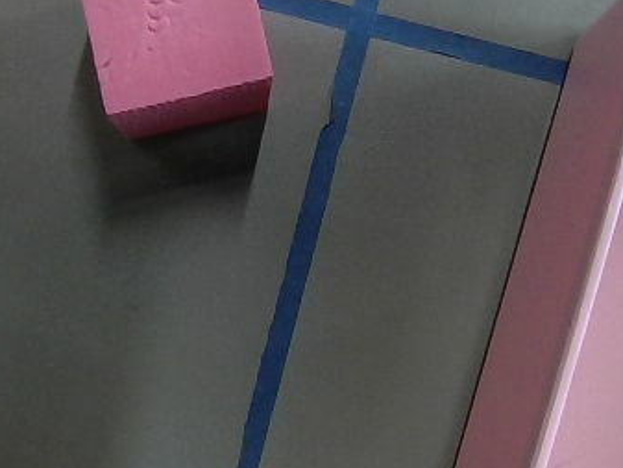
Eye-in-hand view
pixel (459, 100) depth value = 364 millimetres.
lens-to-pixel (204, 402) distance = 351 millimetres.
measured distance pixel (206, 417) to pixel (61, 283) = 82 millimetres.
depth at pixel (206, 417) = 351 millimetres.
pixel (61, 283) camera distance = 348 millimetres.
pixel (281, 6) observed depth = 360 millimetres.
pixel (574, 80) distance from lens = 350 millimetres.
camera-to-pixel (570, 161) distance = 319 millimetres.
